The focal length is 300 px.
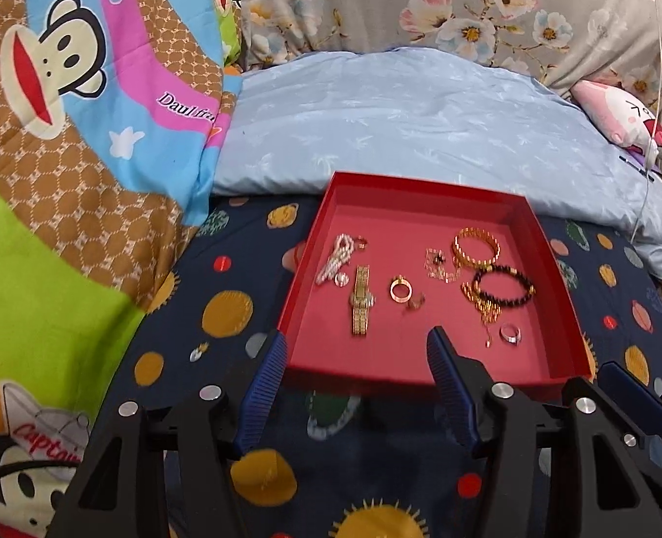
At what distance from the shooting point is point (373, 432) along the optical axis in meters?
0.192

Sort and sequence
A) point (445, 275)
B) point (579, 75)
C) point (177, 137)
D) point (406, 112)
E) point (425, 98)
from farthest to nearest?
1. point (579, 75)
2. point (425, 98)
3. point (406, 112)
4. point (177, 137)
5. point (445, 275)

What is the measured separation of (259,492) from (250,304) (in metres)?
0.169

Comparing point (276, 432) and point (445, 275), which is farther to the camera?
point (445, 275)

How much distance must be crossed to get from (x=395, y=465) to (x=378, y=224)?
0.833ft

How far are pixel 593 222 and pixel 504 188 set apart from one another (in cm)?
19.0

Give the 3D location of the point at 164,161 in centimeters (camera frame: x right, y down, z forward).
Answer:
(-22.0, -13.6, 32.9)

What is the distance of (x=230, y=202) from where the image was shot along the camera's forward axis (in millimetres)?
394

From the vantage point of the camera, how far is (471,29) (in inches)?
27.38

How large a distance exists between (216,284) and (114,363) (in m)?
0.139

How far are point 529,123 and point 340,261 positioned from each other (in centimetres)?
63.3

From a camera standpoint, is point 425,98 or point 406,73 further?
point 406,73

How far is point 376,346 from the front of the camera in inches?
9.55

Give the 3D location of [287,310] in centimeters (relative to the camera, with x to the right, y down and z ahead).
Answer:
(-3.2, 3.0, 21.6)

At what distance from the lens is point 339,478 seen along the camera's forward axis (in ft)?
0.561

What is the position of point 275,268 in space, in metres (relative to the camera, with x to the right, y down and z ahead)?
(-0.057, 0.000, 0.305)

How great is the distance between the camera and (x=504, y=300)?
256mm

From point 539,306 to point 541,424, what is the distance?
0.244 meters

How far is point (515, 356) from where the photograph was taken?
0.222 metres

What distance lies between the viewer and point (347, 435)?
0.628 feet

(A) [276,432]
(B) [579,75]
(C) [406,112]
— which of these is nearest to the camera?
(A) [276,432]

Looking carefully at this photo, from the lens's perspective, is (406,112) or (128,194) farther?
(406,112)

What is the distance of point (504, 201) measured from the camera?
12.46 inches
